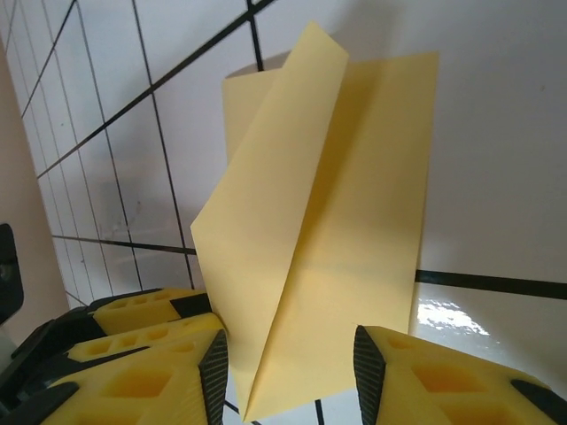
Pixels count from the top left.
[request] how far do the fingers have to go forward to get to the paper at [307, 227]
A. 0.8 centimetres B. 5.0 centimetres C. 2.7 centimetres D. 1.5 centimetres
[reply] B
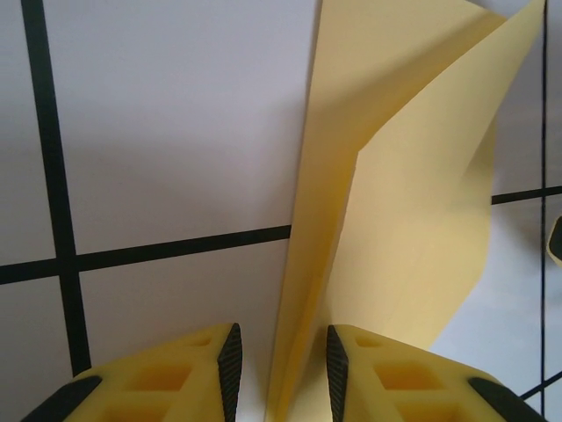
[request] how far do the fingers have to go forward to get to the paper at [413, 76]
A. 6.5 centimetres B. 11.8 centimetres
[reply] A
